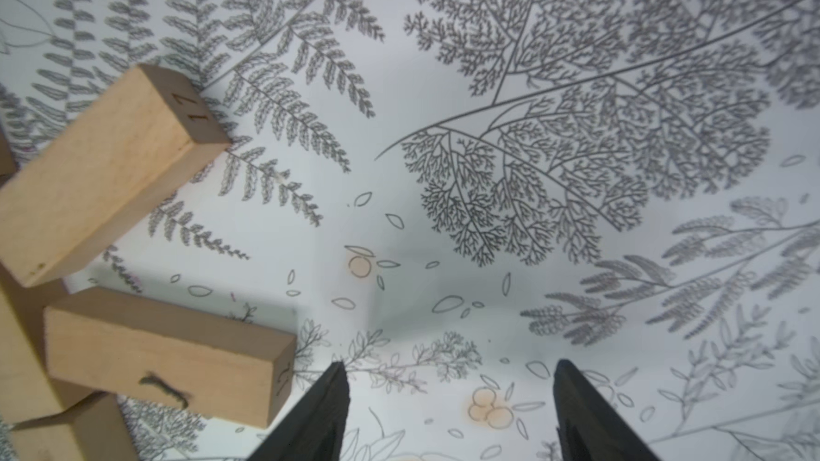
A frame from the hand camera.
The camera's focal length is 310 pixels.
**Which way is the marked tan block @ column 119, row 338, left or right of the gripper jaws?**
left

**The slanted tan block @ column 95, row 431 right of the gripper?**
nope

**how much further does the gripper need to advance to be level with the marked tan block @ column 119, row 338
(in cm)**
0.7 cm

